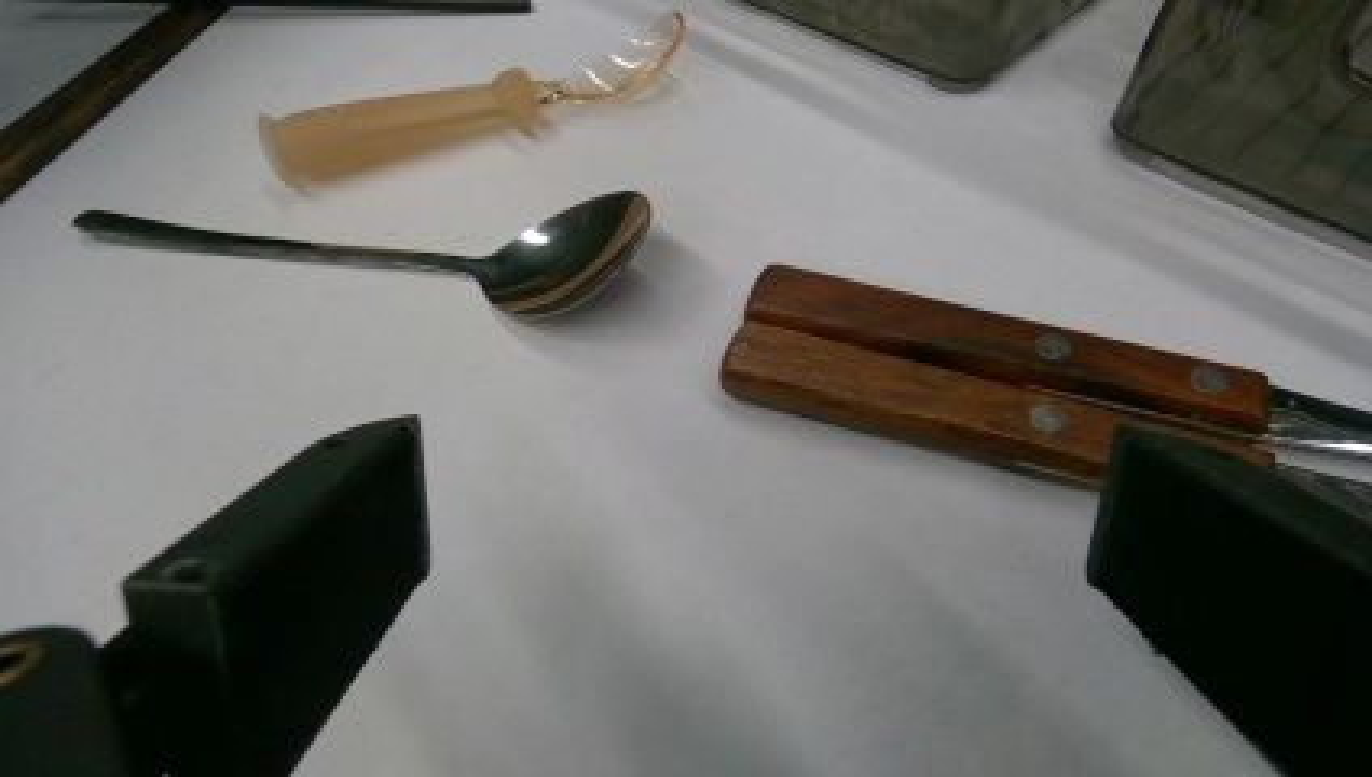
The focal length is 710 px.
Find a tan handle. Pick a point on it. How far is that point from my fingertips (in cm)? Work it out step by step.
Where the fingertips would meet: pixel (740, 429), depth ≈ 11.2 cm
Tan handle: pixel (331, 140), depth ≈ 20.2 cm
Ahead = object depth − fingertip depth = 20.2 − 11.2 = 9.0 cm
Right of the fingertips ≈ -11.1 cm
Down from the fingertips ≈ -7.8 cm
Distance = √(ahead² + right² + down²) = √(9.0² + (-11.1)² + (-7.8)²) = 16.3 cm
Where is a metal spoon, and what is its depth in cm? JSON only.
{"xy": [545, 273], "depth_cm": 16.0}
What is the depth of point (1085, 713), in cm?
10.6
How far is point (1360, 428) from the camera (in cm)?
12.5
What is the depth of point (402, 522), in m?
0.078
